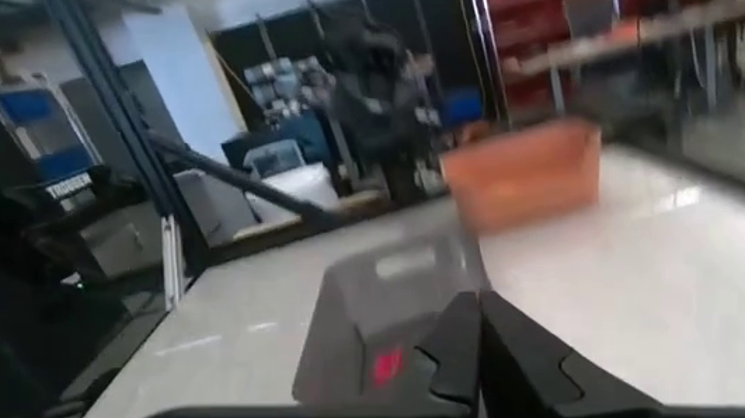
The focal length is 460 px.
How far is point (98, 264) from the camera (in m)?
0.76
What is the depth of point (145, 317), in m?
0.64
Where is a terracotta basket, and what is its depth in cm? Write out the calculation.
Position in the image: (524, 192)
Edge pixels: (453, 196), (598, 156)
Apparent size = sqrt((598 - 453)**2 + (196 - 156)**2) = 150 px
Actual size ~ 18.3 cm
Distance from the camera = focal length * actual size / apparent size = 460 * 18.3 / 150 = 56.1 cm
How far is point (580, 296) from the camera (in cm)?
41.9
